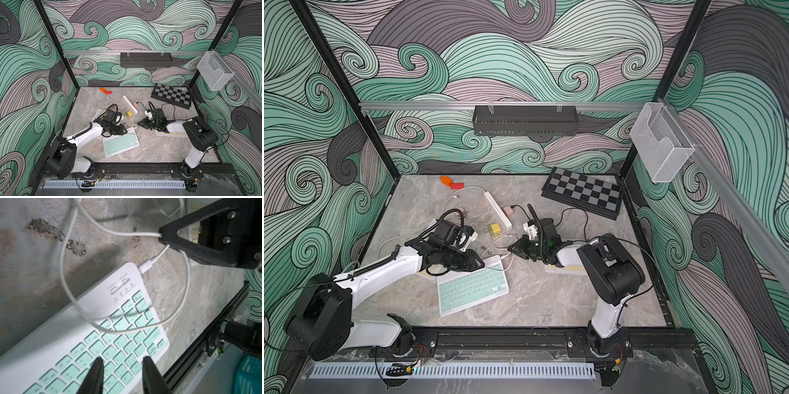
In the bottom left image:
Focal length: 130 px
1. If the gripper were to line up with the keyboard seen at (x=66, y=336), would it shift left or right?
Left
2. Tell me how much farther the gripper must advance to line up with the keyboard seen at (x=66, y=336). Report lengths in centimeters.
Approx. 3.5 centimeters
